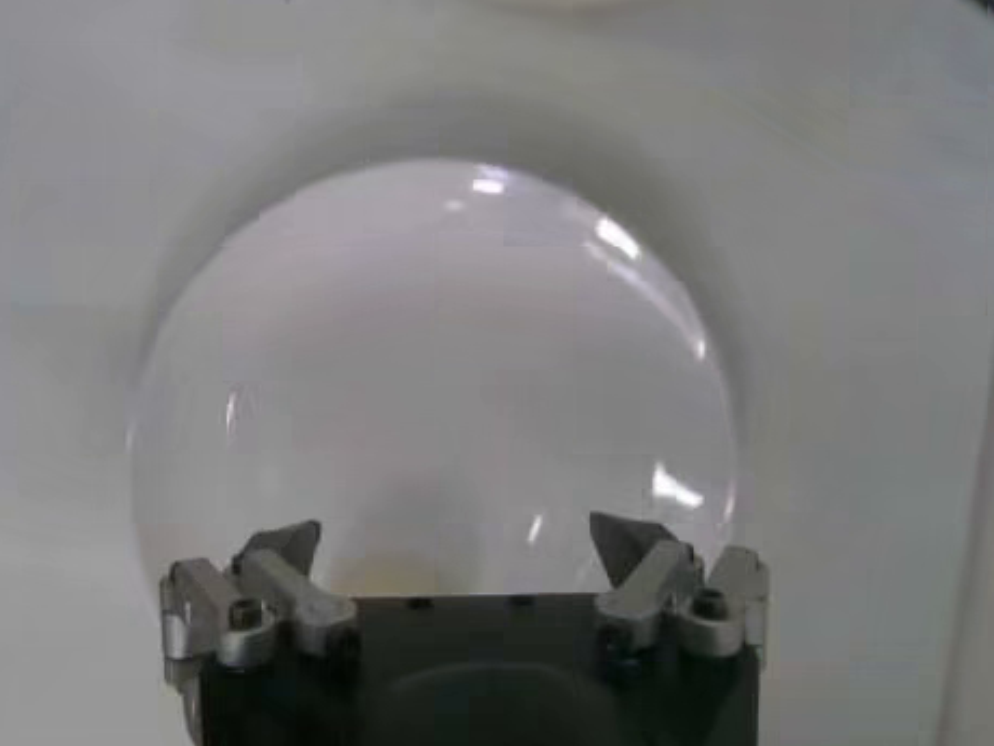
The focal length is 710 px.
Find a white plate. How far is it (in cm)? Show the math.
Location: (431, 379)
Edge pixels: (143, 377), (720, 377)
Size in the image = 720 − 143 = 577 px
Actual size ≈ 29.5 cm
Depth = focal length × actual size / size in the image = 710 × 29.5 / 577 = 36.3 cm
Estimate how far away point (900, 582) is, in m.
0.415
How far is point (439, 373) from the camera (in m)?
0.386
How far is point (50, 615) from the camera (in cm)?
37.6
